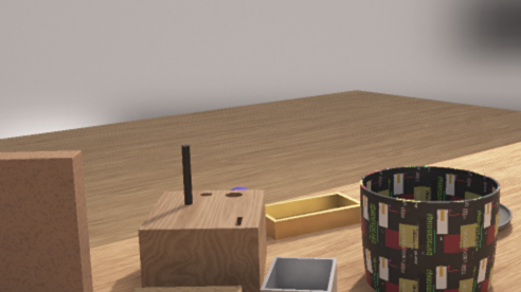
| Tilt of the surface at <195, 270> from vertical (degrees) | 0 |
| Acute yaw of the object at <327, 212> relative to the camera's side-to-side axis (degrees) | 25 |
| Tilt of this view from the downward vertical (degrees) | 78 |
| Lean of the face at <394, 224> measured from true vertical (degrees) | 1 |
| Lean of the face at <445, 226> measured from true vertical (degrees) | 1 |
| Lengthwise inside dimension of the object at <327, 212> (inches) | 5.0 |
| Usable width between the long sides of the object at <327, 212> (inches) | 2.4 |
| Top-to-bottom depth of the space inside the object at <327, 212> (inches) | 0.8 |
